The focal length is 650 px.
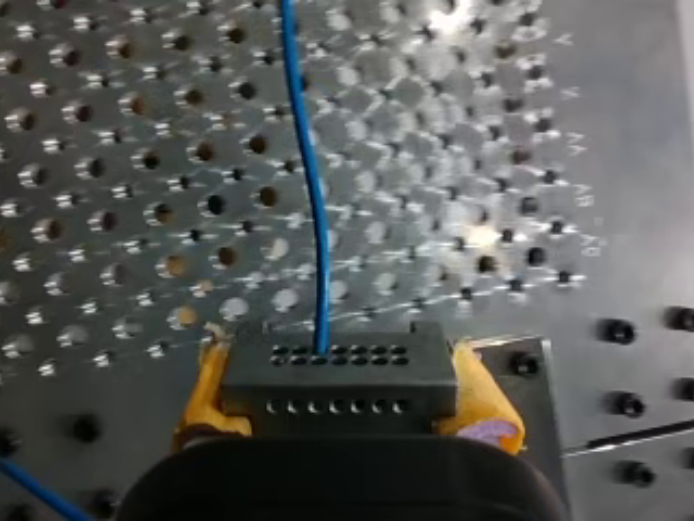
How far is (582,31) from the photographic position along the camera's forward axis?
25.7 centimetres

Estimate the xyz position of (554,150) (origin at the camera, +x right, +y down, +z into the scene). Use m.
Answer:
(0.080, -0.042, 0.258)

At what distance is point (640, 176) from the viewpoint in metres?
0.26

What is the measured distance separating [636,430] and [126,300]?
8.25 inches

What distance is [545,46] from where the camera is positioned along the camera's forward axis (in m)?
0.26

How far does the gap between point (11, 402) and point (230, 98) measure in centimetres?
13.8

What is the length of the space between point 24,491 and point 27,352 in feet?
0.17

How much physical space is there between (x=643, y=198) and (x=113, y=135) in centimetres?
20.5

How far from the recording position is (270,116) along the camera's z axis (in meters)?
0.24

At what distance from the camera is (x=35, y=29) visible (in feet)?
0.76

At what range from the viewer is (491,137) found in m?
0.26

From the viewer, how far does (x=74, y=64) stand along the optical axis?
0.23 metres

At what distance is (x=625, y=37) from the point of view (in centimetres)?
25.9

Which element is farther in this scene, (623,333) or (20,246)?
(623,333)

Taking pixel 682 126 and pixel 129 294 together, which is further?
pixel 682 126

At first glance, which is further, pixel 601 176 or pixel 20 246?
pixel 601 176

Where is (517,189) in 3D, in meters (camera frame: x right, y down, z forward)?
(0.066, -0.027, 0.257)
